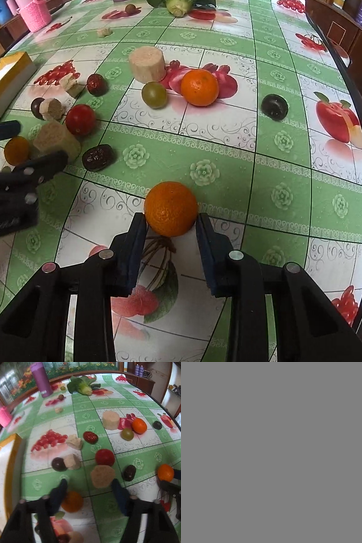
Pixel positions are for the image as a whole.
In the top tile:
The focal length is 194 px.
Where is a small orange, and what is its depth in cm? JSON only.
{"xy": [171, 208], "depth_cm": 10.8}
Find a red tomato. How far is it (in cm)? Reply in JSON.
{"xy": [80, 119], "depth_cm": 15.4}
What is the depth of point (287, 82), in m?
0.183
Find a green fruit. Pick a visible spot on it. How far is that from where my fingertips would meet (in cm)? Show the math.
Where the fingertips would meet: at (170, 221), depth: about 12.9 cm
Green fruit: at (154, 94), depth: about 16.2 cm
Ahead = object depth - fingertip depth = 16.2 - 12.9 = 3.3 cm
Right of the fingertips: about -1.4 cm
Down from the fingertips: about -10.1 cm
Straight-line distance = sqrt(ahead^2 + right^2 + down^2) = sqrt(3.3^2 + (-1.4)^2 + (-10.1)^2) = 10.7 cm
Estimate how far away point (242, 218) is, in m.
0.130
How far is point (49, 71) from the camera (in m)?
0.232
